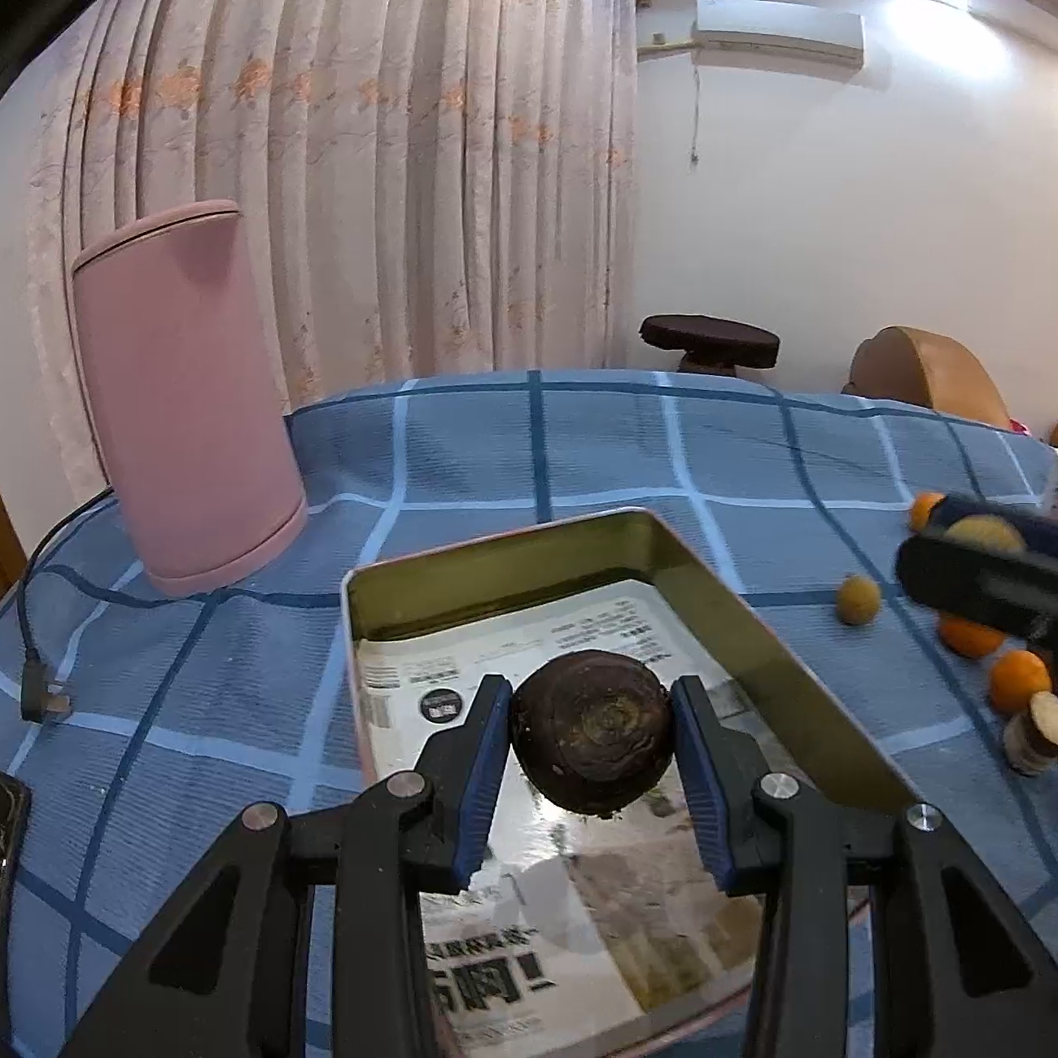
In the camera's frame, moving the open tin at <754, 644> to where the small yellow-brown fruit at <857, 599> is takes 80 mm to the right, 12 mm up and 55 mm forward.
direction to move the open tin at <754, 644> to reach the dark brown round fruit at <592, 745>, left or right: left
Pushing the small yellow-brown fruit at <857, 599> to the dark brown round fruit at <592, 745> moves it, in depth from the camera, closer
